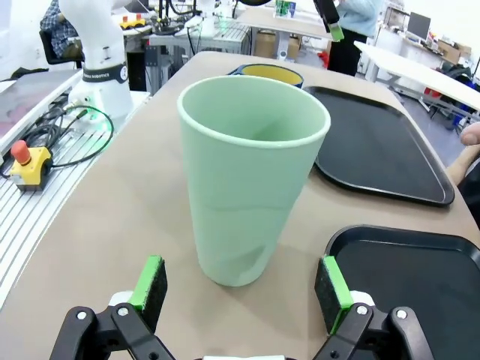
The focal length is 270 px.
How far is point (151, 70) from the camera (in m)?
1.817
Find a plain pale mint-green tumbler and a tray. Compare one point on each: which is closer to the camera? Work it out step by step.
Plain pale mint-green tumbler: at (253, 130), depth ≈ 20.3 cm
Tray: at (425, 271), depth ≈ 25.3 cm
Compare the depths: 20.3 < 25.3
Answer: plain pale mint-green tumbler
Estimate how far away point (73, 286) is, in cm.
20.8
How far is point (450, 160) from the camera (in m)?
2.274
